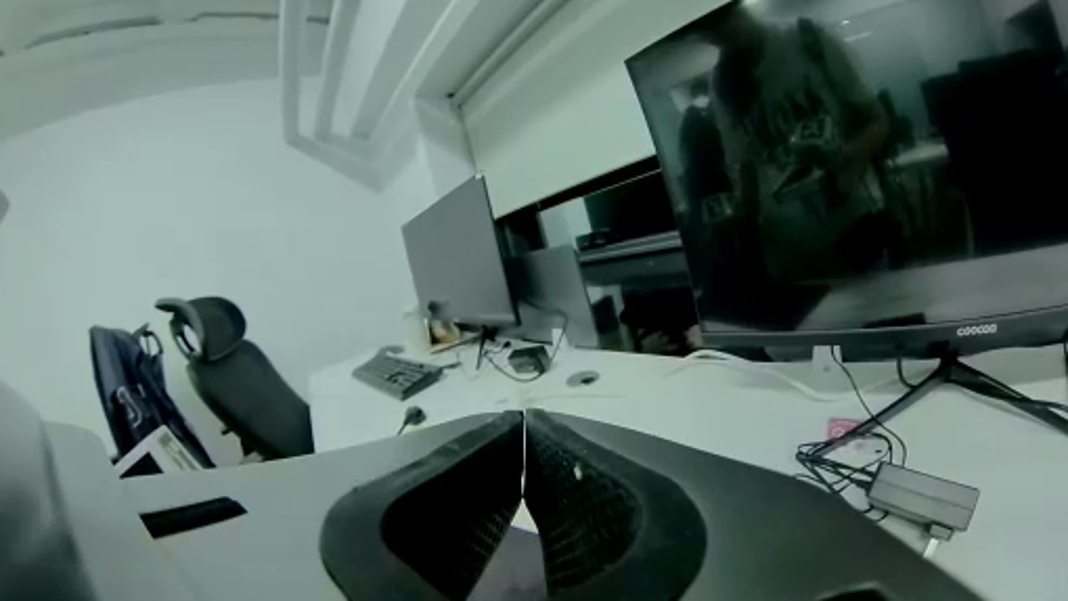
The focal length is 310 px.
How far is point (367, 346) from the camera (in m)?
1.627
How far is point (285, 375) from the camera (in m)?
1.356
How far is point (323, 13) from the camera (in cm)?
167.4
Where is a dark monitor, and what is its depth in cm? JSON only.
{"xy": [455, 260], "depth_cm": 83.8}
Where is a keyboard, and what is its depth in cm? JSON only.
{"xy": [394, 375], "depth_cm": 78.3}
